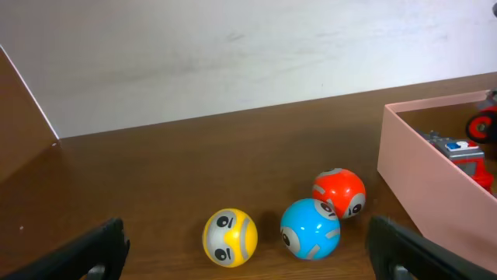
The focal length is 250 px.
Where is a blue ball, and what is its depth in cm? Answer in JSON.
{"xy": [309, 229], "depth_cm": 23.3}
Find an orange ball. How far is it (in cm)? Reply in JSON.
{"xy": [338, 190], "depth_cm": 27.2}
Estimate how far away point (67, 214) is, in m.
0.391
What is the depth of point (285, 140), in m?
0.475
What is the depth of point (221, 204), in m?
0.352
